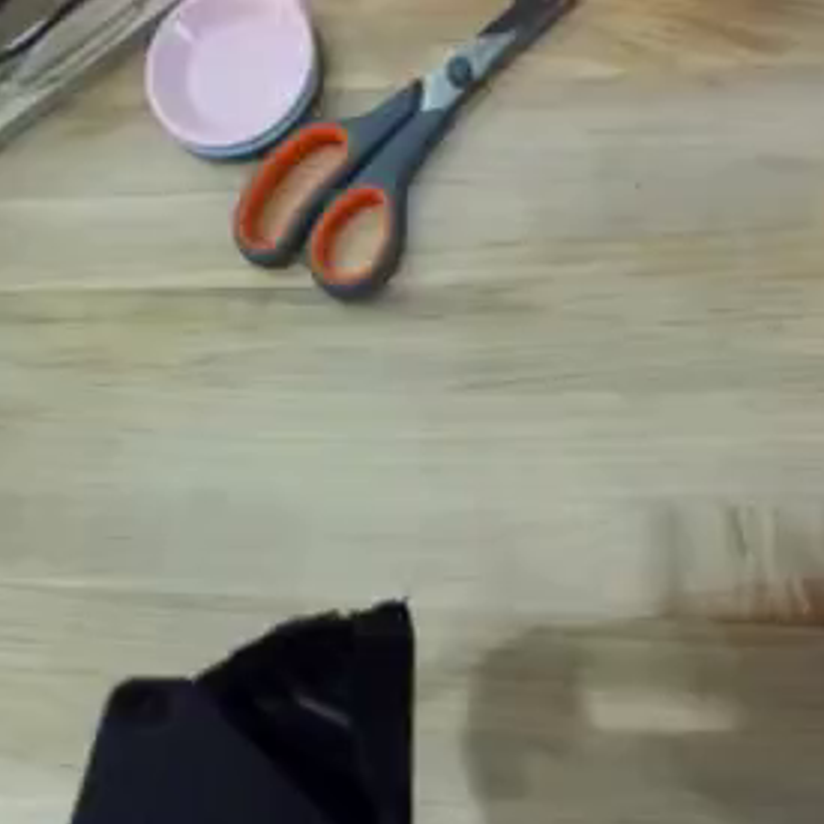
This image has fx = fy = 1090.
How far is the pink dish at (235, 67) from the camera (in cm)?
51.4
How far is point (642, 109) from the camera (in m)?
0.454
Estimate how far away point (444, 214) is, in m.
0.467
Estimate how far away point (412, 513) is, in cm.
45.0
